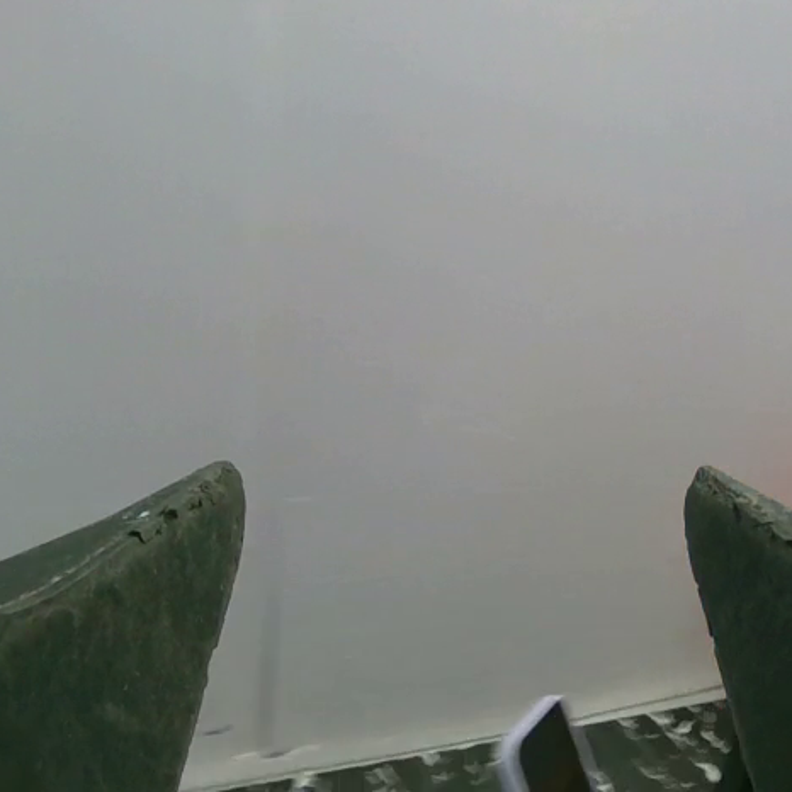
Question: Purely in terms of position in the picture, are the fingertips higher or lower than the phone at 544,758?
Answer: Higher.

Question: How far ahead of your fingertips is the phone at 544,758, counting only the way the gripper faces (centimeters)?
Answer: 3.7cm.

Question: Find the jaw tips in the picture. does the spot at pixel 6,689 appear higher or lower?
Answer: Lower.

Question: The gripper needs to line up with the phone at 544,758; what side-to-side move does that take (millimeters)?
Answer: Right: 47mm.

